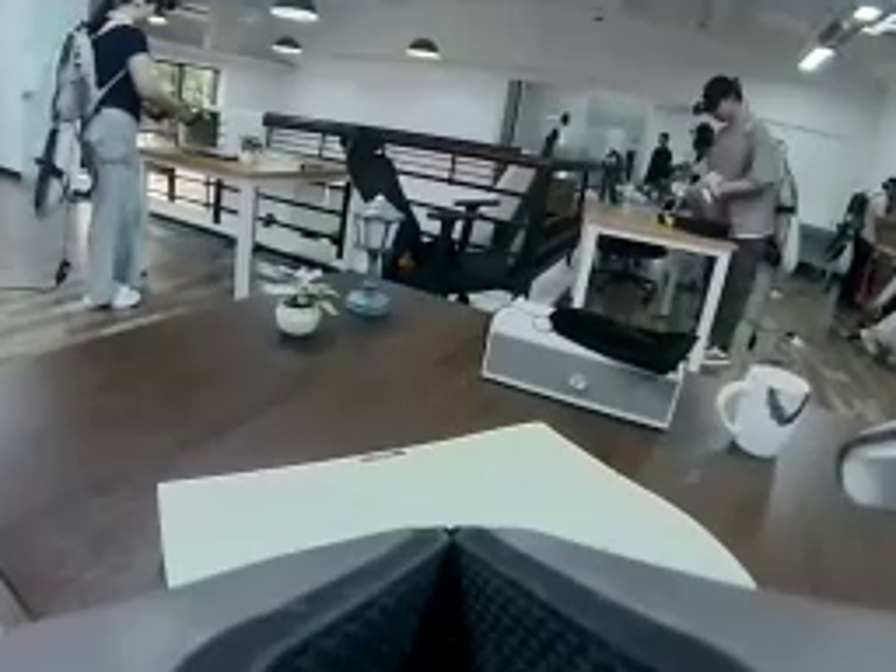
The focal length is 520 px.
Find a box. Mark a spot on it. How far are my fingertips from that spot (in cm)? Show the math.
Where the fingertips would meet: pixel (476, 505), depth: about 11.0 cm
Box: pixel (523, 355), depth: about 66.5 cm
Forward = object depth - fingertip depth = 66.5 - 11.0 = 55.5 cm
Right of the fingertips: about 9.9 cm
Down from the fingertips: about 6.5 cm
Straight-line distance = sqrt(forward^2 + right^2 + down^2) = sqrt(55.5^2 + 9.9^2 + 6.5^2) = 56.7 cm
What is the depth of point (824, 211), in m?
4.437
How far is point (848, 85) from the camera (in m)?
4.104
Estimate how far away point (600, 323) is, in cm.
68.6
